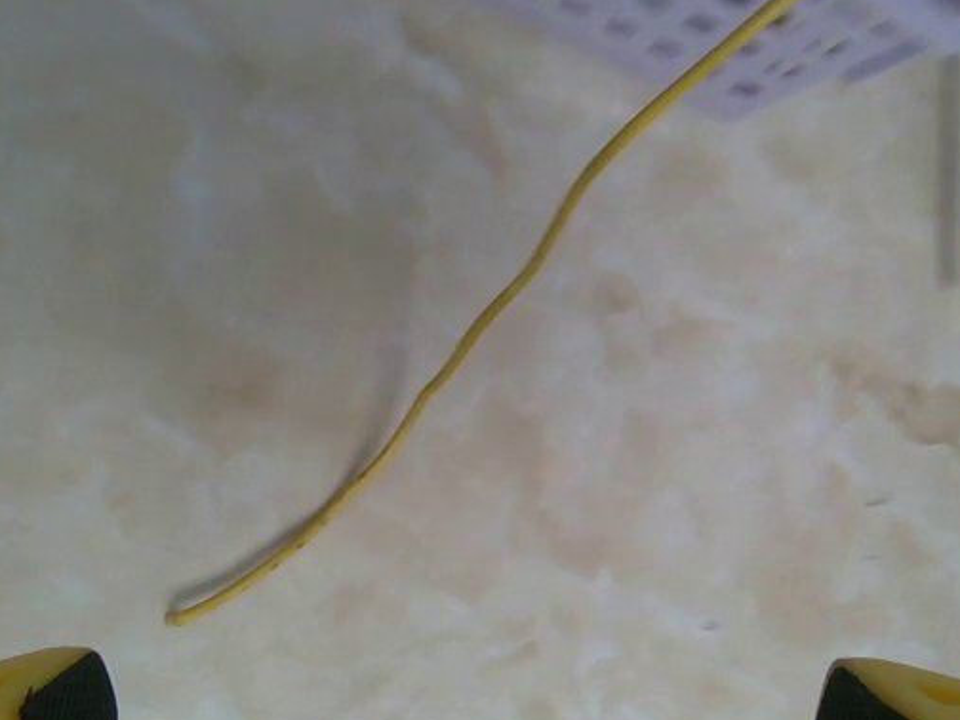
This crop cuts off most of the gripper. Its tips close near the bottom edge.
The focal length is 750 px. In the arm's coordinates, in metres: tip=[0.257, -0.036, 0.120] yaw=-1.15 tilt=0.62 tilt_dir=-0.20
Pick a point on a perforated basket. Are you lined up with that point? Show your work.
Perforated basket: pixel (650, 12)
Spot straight below the gripper: (300, 562)
Offset right in the image ~ 0.080 m
Offset up in the image ~ 0.142 m
Image right, in the arm's axes = (cos(yaw), sin(yaw)) = (cos(-1.15), sin(-1.15)) = (0.408, -0.913)
Image up, in the arm's axes = (-sin(yaw), cos(yaw)) = (0.913, 0.408)
Move = offset right * image right + offset up * image up = 0.080 * (0.408, -0.913) + 0.142 * (0.913, 0.408) = (0.162, -0.015) m
Target = tip + move = (0.257, -0.036) + (0.162, -0.015) = (0.419, -0.051) m
Length of the move = sqrt(0.162**2 + (-0.015)**2) = 0.163 m
Lined up (within 0.02 m)? 0.163 >= 0.02, so no
